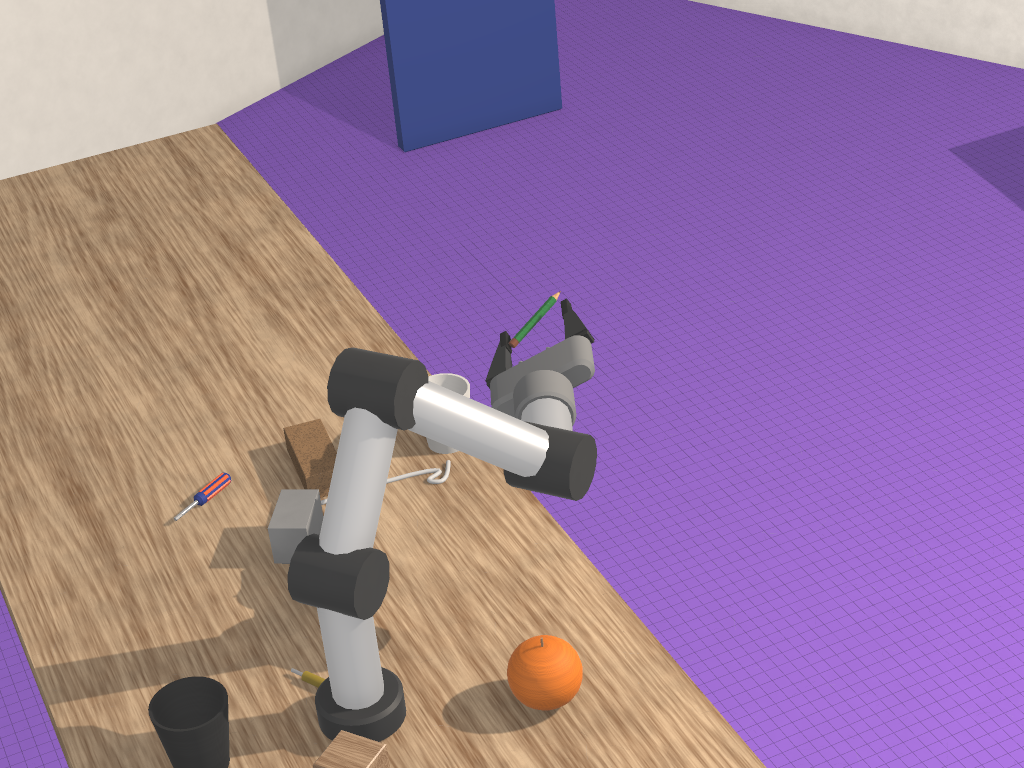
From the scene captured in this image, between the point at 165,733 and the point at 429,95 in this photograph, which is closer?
the point at 165,733

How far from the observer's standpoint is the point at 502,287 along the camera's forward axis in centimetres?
422.0

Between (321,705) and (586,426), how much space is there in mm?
1946

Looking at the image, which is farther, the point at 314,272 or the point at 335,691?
the point at 314,272

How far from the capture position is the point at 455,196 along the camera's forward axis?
15.148 feet

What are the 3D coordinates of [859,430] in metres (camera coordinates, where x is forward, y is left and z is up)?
(3.638, -0.677, -0.091)

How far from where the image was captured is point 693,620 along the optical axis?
3205 mm

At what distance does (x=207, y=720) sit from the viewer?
182.3cm

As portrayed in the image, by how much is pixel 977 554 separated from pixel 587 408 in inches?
34.05

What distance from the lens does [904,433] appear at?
3.617m

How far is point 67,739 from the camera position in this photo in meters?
1.863

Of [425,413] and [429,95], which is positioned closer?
[425,413]

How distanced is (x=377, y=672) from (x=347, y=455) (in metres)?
0.226

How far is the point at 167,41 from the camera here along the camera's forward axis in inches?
192.19

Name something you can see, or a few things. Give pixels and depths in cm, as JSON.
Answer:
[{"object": "plug", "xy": [309, 677], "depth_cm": 189.7}, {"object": "pencil", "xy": [534, 320], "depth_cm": 205.5}]

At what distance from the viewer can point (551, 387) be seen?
1907mm

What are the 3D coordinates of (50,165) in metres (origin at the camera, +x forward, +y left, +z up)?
(4.694, 1.161, 0.550)

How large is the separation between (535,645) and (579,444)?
7.90 inches
